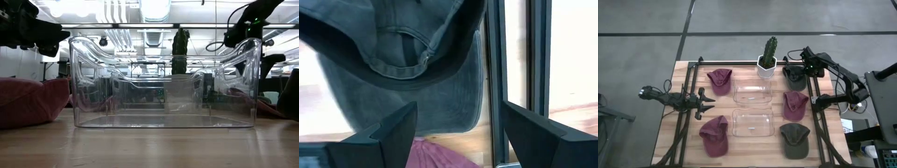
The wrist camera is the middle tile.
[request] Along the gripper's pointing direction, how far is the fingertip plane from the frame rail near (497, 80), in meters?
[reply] roughly 0.09 m
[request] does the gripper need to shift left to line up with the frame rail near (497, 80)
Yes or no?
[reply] no
